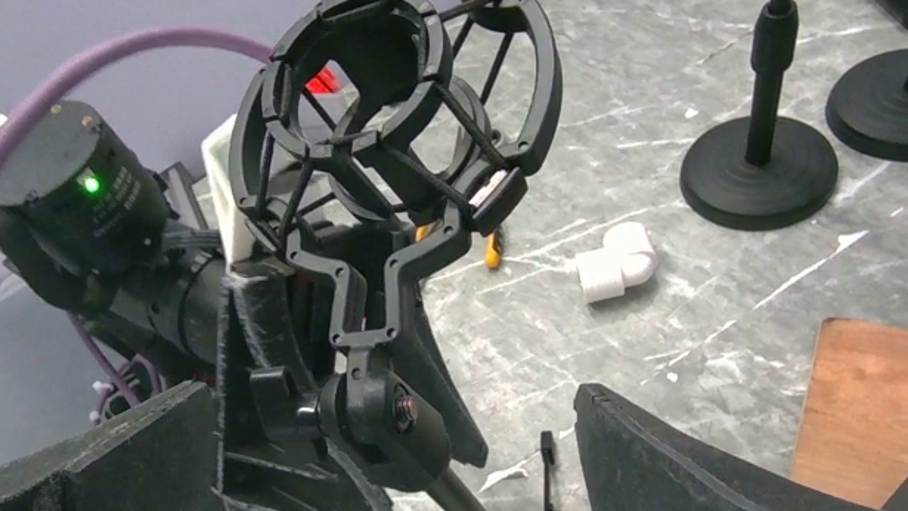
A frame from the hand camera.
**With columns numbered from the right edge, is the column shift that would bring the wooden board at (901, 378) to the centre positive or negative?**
positive

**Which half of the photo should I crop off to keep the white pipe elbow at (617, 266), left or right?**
left

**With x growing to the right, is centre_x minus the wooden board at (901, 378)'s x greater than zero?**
no

